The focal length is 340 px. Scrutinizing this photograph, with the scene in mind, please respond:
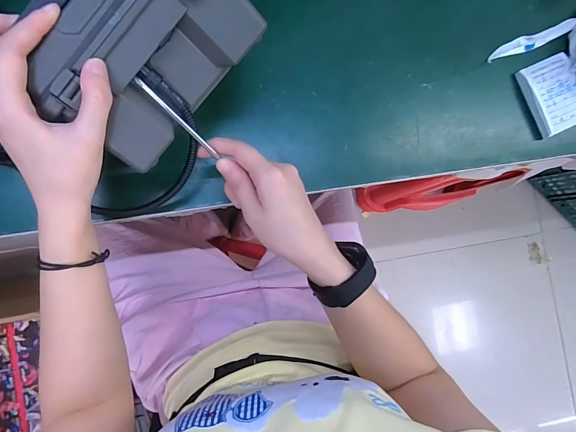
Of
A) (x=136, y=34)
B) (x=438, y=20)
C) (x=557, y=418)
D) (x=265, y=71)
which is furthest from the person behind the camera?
(x=557, y=418)

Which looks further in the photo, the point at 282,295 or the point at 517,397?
the point at 517,397

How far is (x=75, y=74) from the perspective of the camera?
0.229 metres

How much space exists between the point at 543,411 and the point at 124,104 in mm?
1567

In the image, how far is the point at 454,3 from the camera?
0.432m

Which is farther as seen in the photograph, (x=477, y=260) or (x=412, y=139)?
(x=477, y=260)

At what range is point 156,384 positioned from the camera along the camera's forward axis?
0.444 metres

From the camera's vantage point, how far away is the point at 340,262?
12.30 inches

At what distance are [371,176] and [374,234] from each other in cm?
132.7

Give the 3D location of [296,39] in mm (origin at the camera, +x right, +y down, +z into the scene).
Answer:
(8, -199, 387)

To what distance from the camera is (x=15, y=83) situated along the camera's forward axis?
216mm

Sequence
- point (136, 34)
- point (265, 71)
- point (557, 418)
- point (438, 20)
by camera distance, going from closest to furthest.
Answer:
point (136, 34)
point (265, 71)
point (438, 20)
point (557, 418)

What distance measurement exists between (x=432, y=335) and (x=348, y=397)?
57.83 inches

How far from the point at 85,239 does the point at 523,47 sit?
1.712ft

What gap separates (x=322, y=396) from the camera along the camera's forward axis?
0.836 ft

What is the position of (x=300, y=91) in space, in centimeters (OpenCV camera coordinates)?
(1.2, -14.0, 38.6)

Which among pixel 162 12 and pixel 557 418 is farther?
pixel 557 418

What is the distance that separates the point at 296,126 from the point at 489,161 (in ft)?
0.769

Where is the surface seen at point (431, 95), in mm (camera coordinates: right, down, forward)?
(166, -140, 411)

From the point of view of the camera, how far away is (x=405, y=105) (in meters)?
0.406

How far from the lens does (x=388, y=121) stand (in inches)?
15.85

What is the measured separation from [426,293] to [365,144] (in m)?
1.294

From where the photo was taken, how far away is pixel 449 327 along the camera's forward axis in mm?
1457
